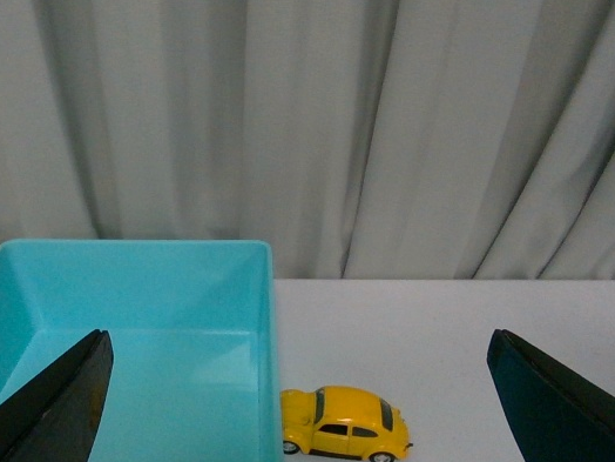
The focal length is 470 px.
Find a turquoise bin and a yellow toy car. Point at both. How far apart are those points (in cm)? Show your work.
Turquoise bin: pixel (189, 439), depth ≈ 36.3 cm
Yellow toy car: pixel (346, 422), depth ≈ 33.8 cm
Offset across the image ≈ 11.9 cm
Depth offset = 36.3 - 33.8 = 2.5 cm
Total distance = √(offset across the image² + depth offset²) = √(11.9² + 2.5²) = 12.2 cm
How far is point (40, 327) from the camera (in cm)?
45.6
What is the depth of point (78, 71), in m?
0.42
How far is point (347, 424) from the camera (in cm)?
33.8
